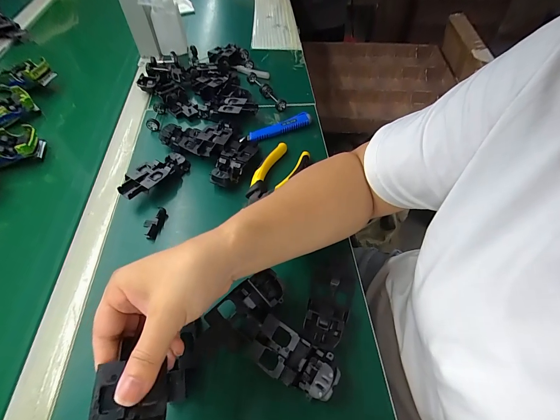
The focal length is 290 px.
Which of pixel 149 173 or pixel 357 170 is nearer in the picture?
pixel 357 170

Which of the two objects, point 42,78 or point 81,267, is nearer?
point 81,267

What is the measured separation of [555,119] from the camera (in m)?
0.178

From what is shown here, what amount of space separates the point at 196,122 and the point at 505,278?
1.511 feet

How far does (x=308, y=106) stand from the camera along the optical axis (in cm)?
52.1

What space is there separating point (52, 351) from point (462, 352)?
370 millimetres

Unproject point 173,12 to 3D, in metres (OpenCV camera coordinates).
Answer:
(-0.197, -0.366, 0.541)

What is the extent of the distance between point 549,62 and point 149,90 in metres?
0.531

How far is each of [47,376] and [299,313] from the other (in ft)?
0.795

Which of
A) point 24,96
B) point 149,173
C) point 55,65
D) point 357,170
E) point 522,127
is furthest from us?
point 55,65

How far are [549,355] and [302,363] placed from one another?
17.8 centimetres

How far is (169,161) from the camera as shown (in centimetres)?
41.5

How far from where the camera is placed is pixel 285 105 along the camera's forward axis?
1.656ft

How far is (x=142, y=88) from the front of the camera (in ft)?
1.680

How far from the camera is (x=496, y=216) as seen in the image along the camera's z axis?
0.698 feet

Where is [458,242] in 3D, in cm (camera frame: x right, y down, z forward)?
(14.7, 2.7, 24.1)

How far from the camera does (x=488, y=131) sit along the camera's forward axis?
20.8 centimetres

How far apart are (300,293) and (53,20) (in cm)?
100.4

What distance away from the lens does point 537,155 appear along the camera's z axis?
18.8 centimetres

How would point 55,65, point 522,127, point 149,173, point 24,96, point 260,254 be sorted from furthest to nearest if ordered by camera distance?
point 55,65 > point 24,96 > point 149,173 > point 260,254 > point 522,127

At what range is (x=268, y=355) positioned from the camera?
0.882 ft

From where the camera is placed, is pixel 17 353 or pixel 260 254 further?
pixel 17 353

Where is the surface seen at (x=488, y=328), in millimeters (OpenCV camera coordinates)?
(155, 88, 217)
